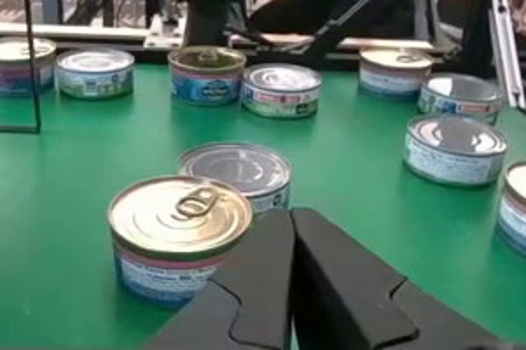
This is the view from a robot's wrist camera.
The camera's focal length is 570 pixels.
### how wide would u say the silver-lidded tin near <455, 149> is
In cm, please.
7.4

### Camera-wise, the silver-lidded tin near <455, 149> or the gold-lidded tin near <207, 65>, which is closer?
silver-lidded tin

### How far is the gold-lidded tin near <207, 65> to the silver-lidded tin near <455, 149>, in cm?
29.5

